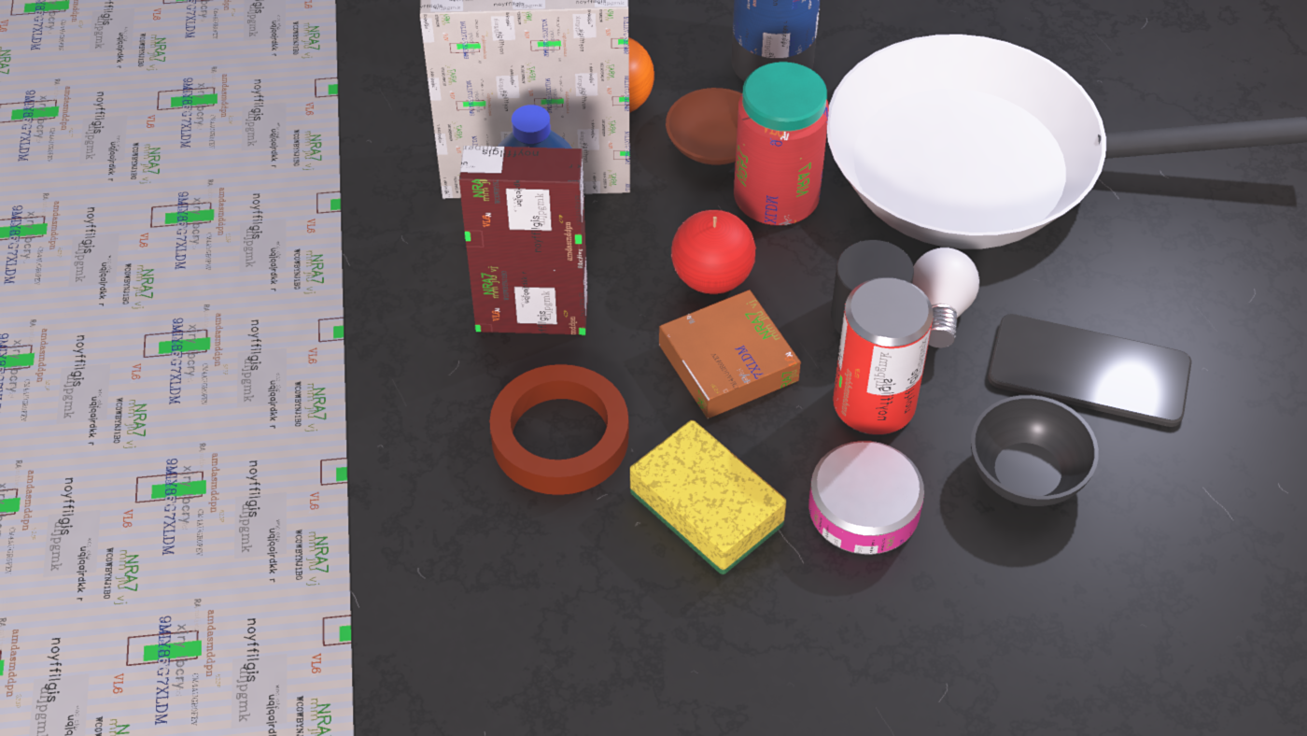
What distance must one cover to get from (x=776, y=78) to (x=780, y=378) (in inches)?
9.79

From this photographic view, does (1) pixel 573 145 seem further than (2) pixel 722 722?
Yes

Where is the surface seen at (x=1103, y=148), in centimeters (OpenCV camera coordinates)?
(38.5, -18.7, 164.0)

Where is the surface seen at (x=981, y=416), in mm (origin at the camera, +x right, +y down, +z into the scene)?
(253, 37, 1480)

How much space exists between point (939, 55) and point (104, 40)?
5.524 ft

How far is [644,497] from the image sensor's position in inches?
57.52

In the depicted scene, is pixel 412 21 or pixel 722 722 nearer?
pixel 722 722

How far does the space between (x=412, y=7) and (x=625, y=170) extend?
12.34 inches

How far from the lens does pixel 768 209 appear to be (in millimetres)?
1624

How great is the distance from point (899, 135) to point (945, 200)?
8.4 centimetres

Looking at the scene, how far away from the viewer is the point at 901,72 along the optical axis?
5.663ft

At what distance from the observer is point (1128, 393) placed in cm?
152.8

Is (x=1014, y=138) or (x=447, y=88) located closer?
(x=447, y=88)

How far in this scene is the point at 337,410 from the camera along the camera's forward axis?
8.356 ft

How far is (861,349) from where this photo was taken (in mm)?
1433

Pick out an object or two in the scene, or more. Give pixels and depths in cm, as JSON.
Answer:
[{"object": "jar", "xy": [780, 143], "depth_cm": 155.9}]

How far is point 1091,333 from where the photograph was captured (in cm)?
156.4

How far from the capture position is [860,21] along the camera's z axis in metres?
1.801
